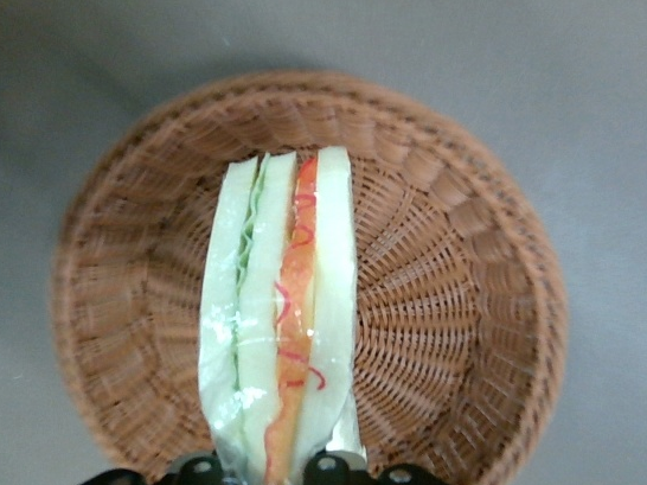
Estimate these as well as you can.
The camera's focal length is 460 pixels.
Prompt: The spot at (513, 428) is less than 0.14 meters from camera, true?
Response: no

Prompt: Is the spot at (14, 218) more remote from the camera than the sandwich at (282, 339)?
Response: yes

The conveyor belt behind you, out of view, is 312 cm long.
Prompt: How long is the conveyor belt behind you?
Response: The conveyor belt is 312 cm long.

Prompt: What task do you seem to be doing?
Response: I seem to be moving a wrapped sandwich into or out of a wicker basket.

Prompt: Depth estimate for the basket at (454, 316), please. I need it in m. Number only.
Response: 0.282

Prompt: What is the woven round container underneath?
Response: The sandwich.

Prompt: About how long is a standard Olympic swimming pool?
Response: A standard Olympic swimming pool is 50 metres long.

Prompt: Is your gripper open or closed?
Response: Closed around an item.

